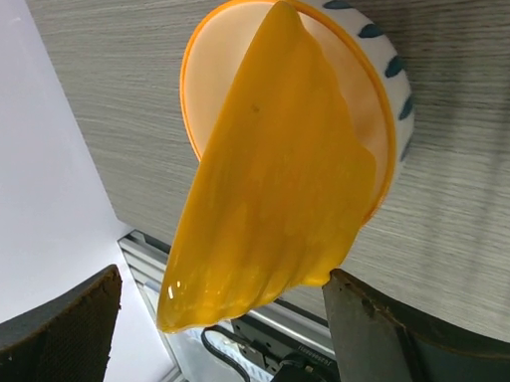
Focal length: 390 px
Identify the direction, left or right, in which the pale bowl located at (394, 76) must move to be horizontally centred in the picture. left
Can you tell me whether the yellow bowl located at (218, 71) is more than 20 cm from the gripper's fingertips in a straight line? True or false? False.
